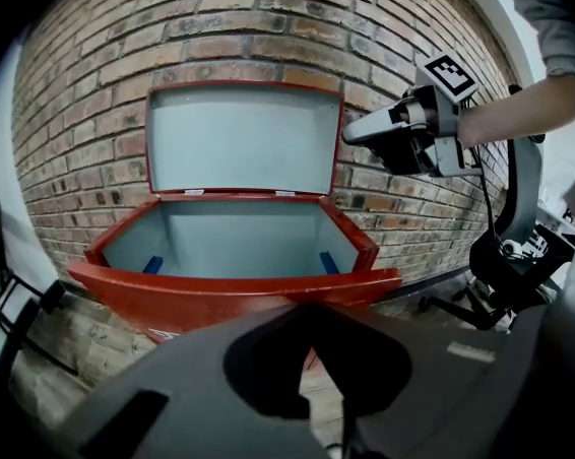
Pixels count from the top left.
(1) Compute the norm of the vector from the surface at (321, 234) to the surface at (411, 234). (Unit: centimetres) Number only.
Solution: 40.7
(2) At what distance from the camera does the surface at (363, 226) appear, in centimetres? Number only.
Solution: 40.9
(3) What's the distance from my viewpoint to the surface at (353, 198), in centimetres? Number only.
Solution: 35.9
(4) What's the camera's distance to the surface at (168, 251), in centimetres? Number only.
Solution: 29.7
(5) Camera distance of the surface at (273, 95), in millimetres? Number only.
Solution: 232
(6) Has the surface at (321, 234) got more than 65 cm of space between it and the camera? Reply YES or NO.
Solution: NO
